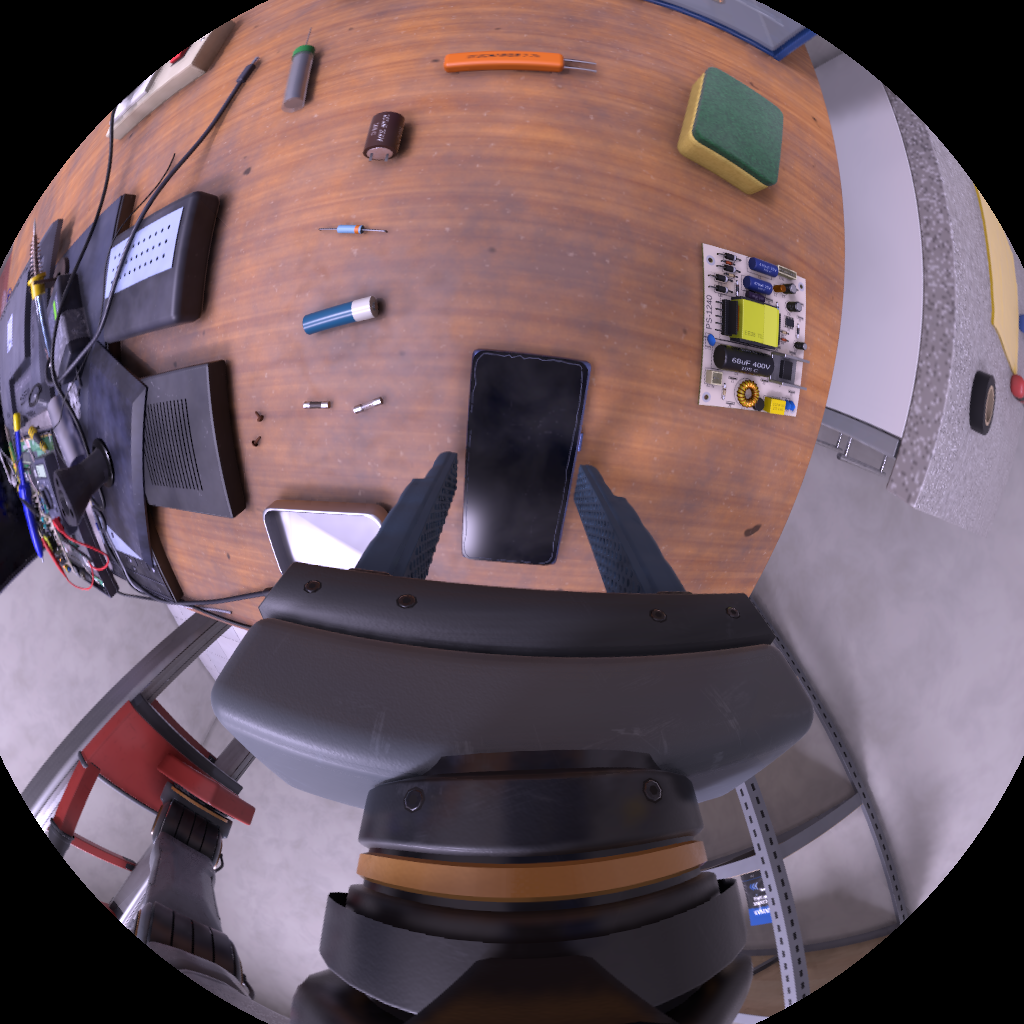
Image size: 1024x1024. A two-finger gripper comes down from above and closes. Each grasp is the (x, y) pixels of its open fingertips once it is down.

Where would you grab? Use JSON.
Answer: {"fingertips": [[451, 459], [586, 472]]}

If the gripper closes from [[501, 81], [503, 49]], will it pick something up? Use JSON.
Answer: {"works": true}

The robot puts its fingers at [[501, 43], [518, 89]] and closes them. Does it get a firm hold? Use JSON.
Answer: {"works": true}

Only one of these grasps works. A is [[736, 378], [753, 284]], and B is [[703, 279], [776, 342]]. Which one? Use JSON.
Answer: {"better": "B", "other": "finger_hits_object"}

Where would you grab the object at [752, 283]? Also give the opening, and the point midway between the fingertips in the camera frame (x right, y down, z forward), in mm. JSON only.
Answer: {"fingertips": [[696, 303], [782, 309]], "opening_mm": 78, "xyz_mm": [155, -139, 163]}

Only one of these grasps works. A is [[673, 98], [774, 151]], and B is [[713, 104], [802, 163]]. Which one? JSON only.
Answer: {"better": "A", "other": "finger_hits_object"}

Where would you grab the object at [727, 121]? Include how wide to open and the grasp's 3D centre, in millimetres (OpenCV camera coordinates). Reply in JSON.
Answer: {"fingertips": [[671, 108], [768, 191]], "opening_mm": 89, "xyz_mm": [144, -248, 102]}

